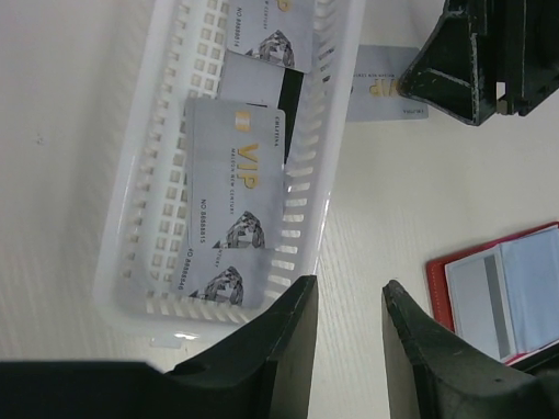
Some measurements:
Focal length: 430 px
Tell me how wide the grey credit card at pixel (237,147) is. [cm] 5.6 cm.
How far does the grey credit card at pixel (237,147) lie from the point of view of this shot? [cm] 25.1 cm.
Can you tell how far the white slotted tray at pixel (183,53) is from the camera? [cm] 24.3 cm.
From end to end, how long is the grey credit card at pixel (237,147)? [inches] 3.4 in.
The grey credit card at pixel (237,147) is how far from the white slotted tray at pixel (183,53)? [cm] 6.1 cm.
